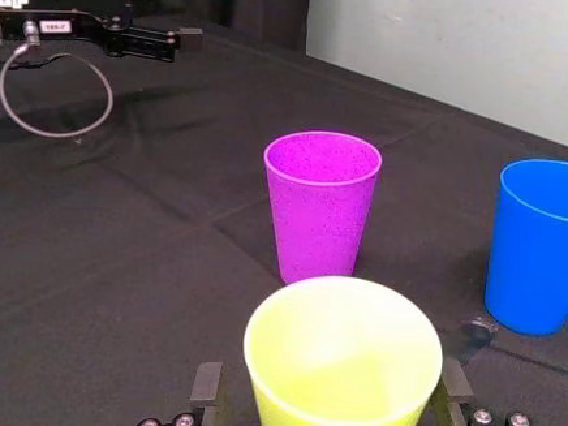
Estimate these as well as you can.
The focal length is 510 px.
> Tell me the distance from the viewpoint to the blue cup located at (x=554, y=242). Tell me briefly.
The distance from the camera to the blue cup located at (x=554, y=242) is 23.8 centimeters.
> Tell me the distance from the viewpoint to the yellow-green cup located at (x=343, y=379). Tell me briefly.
The distance from the camera to the yellow-green cup located at (x=343, y=379) is 20.7 centimeters.
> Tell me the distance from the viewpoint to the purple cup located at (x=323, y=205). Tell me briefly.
The distance from the camera to the purple cup located at (x=323, y=205) is 25.9 centimeters.
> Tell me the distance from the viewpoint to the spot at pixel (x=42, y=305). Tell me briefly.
The distance from the camera to the spot at pixel (x=42, y=305) is 29.5 centimeters.
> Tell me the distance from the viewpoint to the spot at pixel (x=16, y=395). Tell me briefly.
The distance from the camera to the spot at pixel (x=16, y=395) is 24.4 centimeters.
